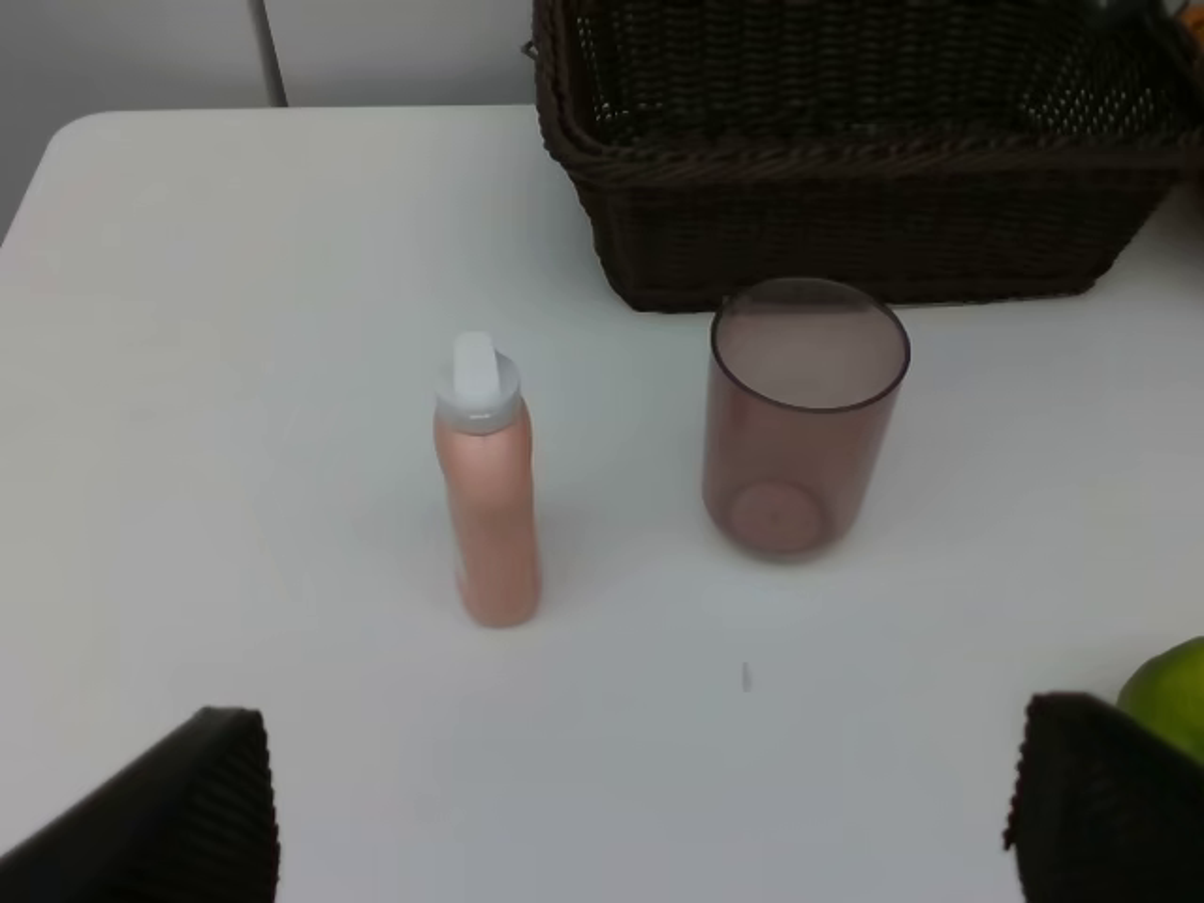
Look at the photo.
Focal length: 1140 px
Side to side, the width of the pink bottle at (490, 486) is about 29 mm.
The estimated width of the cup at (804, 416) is 65 mm.
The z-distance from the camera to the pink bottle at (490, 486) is 380 mm.
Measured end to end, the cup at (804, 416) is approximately 109 mm.
